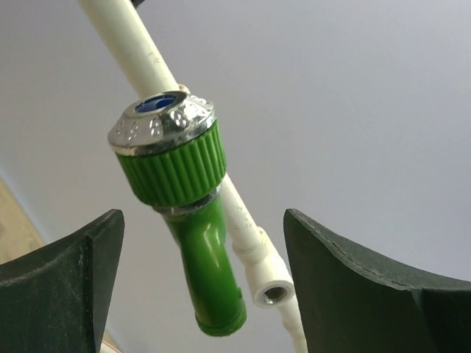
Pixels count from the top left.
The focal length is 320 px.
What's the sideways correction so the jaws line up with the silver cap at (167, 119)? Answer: Left 0.4 inches
